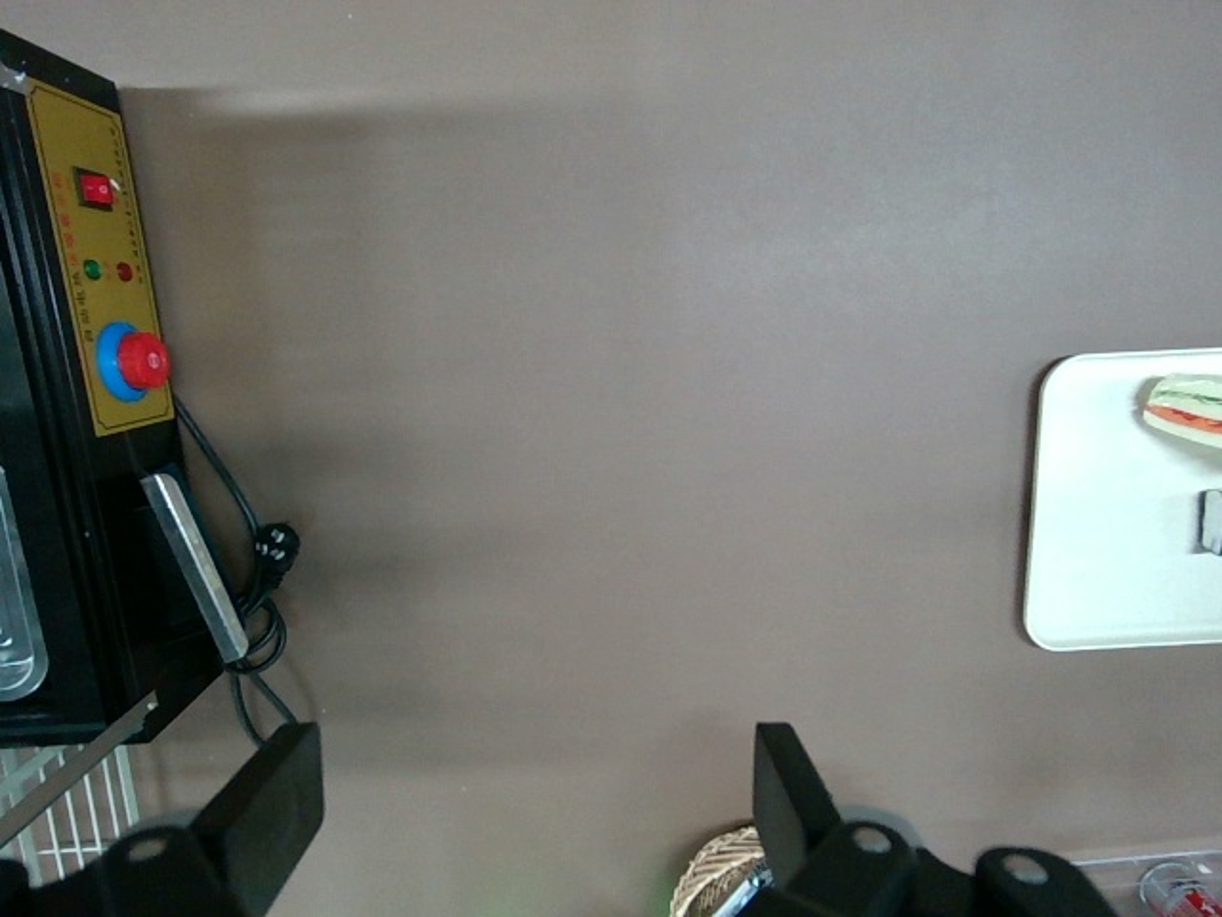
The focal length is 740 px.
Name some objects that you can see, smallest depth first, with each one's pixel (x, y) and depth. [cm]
1. clear plastic container: [16, 610]; 46.4 cm
2. white tray: [1116, 558]; 63.6 cm
3. white wire rack: [102, 805]; 65.5 cm
4. wicker basket: [720, 879]; 65.5 cm

